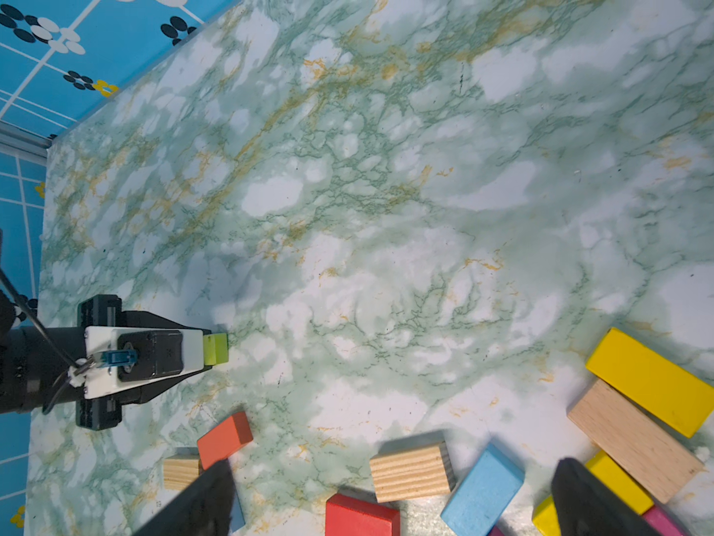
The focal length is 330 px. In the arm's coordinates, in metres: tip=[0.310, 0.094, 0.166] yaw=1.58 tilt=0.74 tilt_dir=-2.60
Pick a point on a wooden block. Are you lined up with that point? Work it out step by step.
Wooden block: at (664, 388)
Going straight down, the gripper lands at: (476, 401)
Error right in the picture ≈ 0.102 m
Error up in the picture ≈ 0.015 m
Picture right, in the arm's axes = (cos(yaw), sin(yaw)) = (cos(1.58), sin(1.58)) = (-0.009, 1.000)
Picture up, in the arm's axes = (-sin(yaw), cos(yaw)) = (-1.000, -0.009)
Move = error right * picture right + error up * picture up = 0.102 * (-0.009, 1.000) + 0.015 * (-1.000, -0.009) = (-0.016, 0.102) m
Target = tip + move = (0.310, 0.094) + (-0.016, 0.102) = (0.294, 0.196) m
Distance to move = sqrt((-0.016)^2 + 0.102^2) = 0.103 m
Lined up (within 0.02 m)? 0.103 >= 0.02, so no
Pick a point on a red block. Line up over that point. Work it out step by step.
Red block: at (361, 529)
Going straight down, the gripper lands at: (476, 401)
Error right in the picture ≈ -0.084 m
Error up in the picture ≈ -0.090 m
Picture right, in the arm's axes = (cos(yaw), sin(yaw)) = (cos(1.58), sin(1.58)) = (-0.009, 1.000)
Picture up, in the arm's axes = (-sin(yaw), cos(yaw)) = (-1.000, -0.009)
Move = error right * picture right + error up * picture up = -0.084 * (-0.009, 1.000) + (-0.090) * (-1.000, -0.009) = (0.091, -0.083) m
Target = tip + move = (0.310, 0.094) + (0.091, -0.083) = (0.401, 0.011) m
Distance to move = sqrt(0.091^2 + (-0.083)^2) = 0.123 m
Already lined up (within 0.02 m)? 0.123 >= 0.02, so no
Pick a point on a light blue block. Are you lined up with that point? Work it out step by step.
Light blue block: at (490, 486)
Going straight down, the gripper lands at: (476, 401)
Error right in the picture ≈ 0.009 m
Error up in the picture ≈ -0.047 m
Picture right, in the arm's axes = (cos(yaw), sin(yaw)) = (cos(1.58), sin(1.58)) = (-0.009, 1.000)
Picture up, in the arm's axes = (-sin(yaw), cos(yaw)) = (-1.000, -0.009)
Move = error right * picture right + error up * picture up = 0.009 * (-0.009, 1.000) + (-0.047) * (-1.000, -0.009) = (0.047, 0.009) m
Target = tip + move = (0.310, 0.094) + (0.047, 0.009) = (0.357, 0.103) m
Distance to move = sqrt(0.047^2 + 0.009^2) = 0.048 m
Lined up (within 0.02 m)? 0.048 >= 0.02, so no
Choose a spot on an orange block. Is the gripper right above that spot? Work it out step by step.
Orange block: at (229, 435)
Going straight down, the gripper lands at: (476, 401)
Error right in the picture ≈ -0.223 m
Error up in the picture ≈ -0.044 m
Picture right, in the arm's axes = (cos(yaw), sin(yaw)) = (cos(1.58), sin(1.58)) = (-0.009, 1.000)
Picture up, in the arm's axes = (-sin(yaw), cos(yaw)) = (-1.000, -0.009)
Move = error right * picture right + error up * picture up = -0.223 * (-0.009, 1.000) + (-0.044) * (-1.000, -0.009) = (0.046, -0.223) m
Target = tip + move = (0.310, 0.094) + (0.046, -0.223) = (0.356, -0.129) m
Distance to move = sqrt(0.046^2 + (-0.223)^2) = 0.228 m
Lined up (within 0.02 m)? 0.228 >= 0.02, so no
